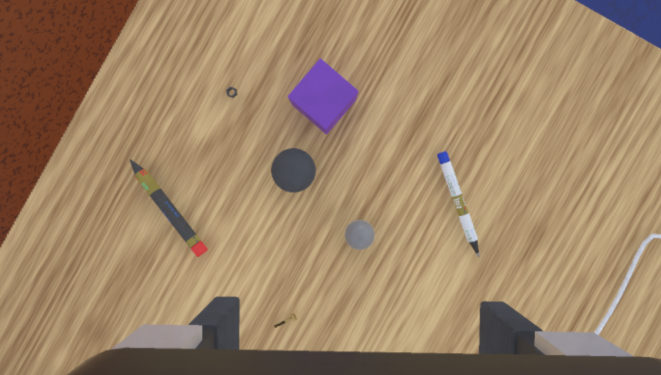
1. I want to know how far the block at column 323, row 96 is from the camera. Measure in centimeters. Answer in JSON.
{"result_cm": 38.9}
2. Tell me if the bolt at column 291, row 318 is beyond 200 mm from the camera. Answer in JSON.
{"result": true}
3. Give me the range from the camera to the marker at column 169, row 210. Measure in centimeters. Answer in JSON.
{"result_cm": 42.5}
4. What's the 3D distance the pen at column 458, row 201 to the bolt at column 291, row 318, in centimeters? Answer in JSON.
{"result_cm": 20.3}
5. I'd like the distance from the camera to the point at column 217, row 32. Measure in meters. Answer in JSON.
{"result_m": 0.435}
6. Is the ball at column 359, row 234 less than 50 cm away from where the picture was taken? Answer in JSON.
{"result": true}
